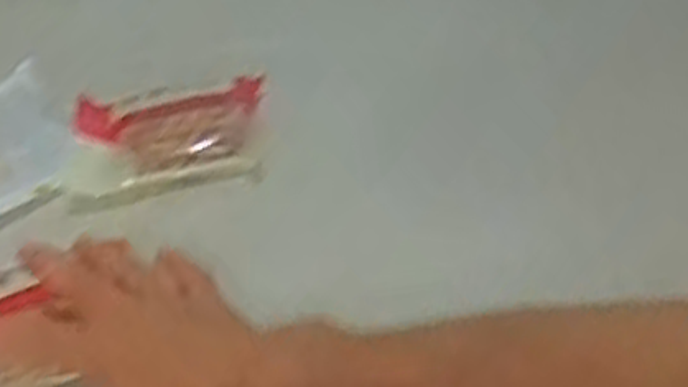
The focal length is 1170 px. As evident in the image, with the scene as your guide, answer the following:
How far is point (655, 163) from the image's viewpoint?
4.809ft

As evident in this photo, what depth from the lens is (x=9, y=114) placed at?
740 millimetres

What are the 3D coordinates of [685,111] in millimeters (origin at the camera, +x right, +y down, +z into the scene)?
(393, -95, 1331)

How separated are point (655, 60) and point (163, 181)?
0.820m

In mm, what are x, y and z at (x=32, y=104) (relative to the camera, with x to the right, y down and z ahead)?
(-196, -56, 750)

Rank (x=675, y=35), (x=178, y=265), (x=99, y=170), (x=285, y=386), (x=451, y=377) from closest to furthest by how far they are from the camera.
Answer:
(x=451, y=377) → (x=285, y=386) → (x=178, y=265) → (x=99, y=170) → (x=675, y=35)

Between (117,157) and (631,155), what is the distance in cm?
88.7

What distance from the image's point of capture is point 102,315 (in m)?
0.520

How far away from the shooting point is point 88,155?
72.0 cm

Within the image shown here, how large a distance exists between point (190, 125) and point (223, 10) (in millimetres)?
811

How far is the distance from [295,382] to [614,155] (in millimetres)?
1101

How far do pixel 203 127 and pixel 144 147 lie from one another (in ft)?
0.143

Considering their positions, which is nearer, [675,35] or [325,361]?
[325,361]

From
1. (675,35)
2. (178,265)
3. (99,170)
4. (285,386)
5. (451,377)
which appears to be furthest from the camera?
(675,35)

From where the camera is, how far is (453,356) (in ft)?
1.291

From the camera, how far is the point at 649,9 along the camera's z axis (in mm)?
1276

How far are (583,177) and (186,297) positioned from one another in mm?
1046

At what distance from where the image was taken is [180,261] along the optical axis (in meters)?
0.572

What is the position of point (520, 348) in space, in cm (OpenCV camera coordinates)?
(5.7, 5.0, 37.3)

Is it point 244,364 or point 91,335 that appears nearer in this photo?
point 244,364

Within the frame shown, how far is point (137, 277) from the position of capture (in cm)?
54.8

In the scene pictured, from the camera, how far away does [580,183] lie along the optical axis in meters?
1.531

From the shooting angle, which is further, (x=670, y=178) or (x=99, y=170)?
(x=670, y=178)
